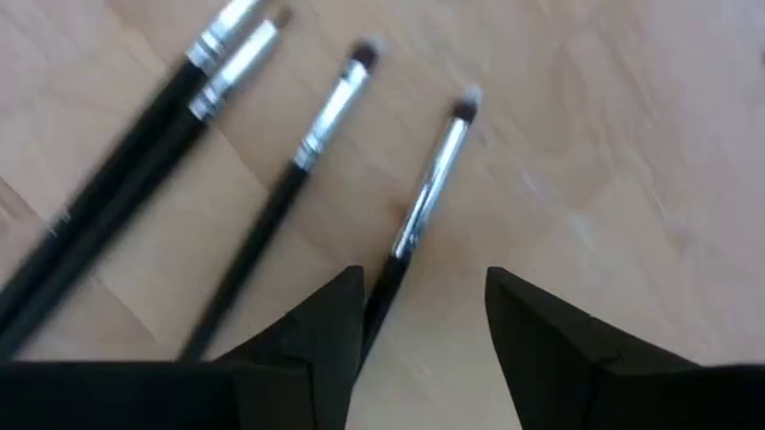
Please find the distance between the thin dark stick at (197,65) and the gripper's fingertips. Reply in plain English.
roughly 0.078 meters
